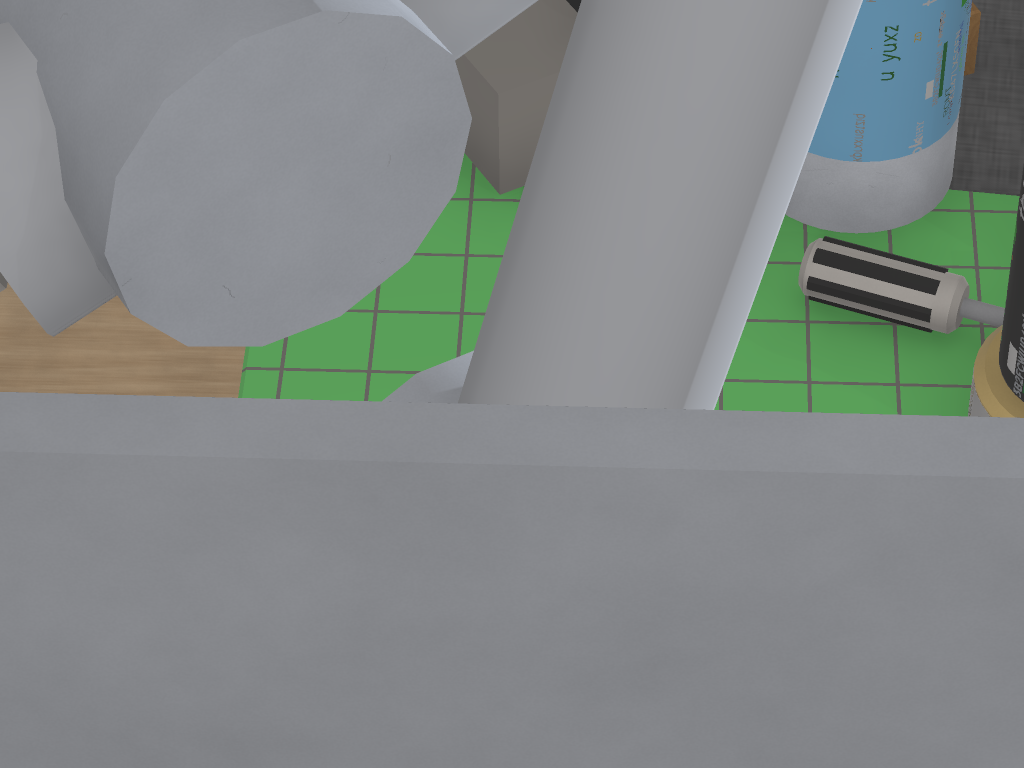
Q: Is the screwdriver at (890, 287) less than 70 cm out from the lens?
Options: No | Yes
A: No
Q: Where along the depth axis is point (790, 327), counting from the camera?
Options: 71.0 cm | 136.9 cm | 36.8 cm | 264.0 cm
A: 136.9 cm
Q: Which of the two, point (125, 555) or point (469, 387), is further from the camera?
Options: point (125, 555) | point (469, 387)
A: point (469, 387)
Q: How far off is point (811, 155) from whoever took this picture?
Options: 97.5 cm | 68.5 cm | 197.1 cm | 138.6 cm
A: 138.6 cm
Q: Pick the farther one: point (773, 204) or point (258, 8).
Options: point (258, 8) | point (773, 204)
A: point (773, 204)
Q: Where along the depth axis is point (782, 494), counting from the camera?
Options: 78.1 cm | 129.8 cm
A: 78.1 cm
